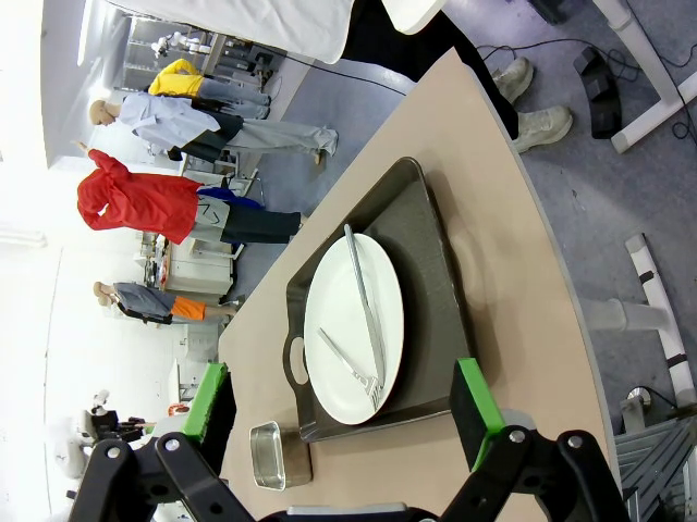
Given the spot at pixel (167, 274) and the spot at pixel (236, 462), the farther one from the lens is the spot at pixel (167, 274).
The spot at pixel (146, 458) sits 91 mm from the camera.
The range from the camera to the spot at pixel (323, 72) is 2907 mm.
Measured from the camera, the spot at pixel (549, 74) is 1165 mm away.
As far as I can tell, the spot at pixel (306, 373) is 678 mm from the camera.
In camera coordinates, the spot at pixel (122, 74) has a depth of 4593 mm.
Going straight from the spot at pixel (549, 74) to the spot at pixel (236, 462) covers 1630 mm.
